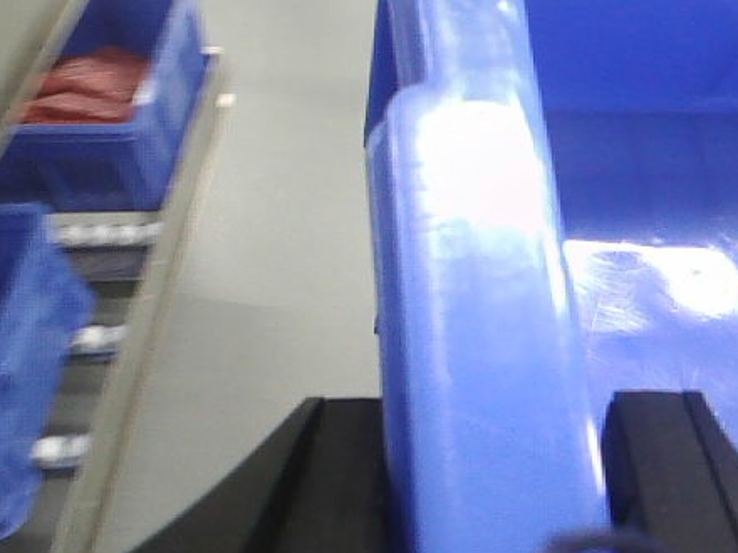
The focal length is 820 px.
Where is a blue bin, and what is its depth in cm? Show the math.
Location: (31, 300)
Opposite edges: (31, 206), (31, 508)
Size in pixels = 508 - 206 = 302 px
True size ≈ 31.3 cm
Depth = focal length * true size / size in pixels = 820 * 31.3 / 302 = 85.0 cm
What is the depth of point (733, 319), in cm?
29.8
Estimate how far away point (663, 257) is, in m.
0.307
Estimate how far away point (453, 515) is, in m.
0.084
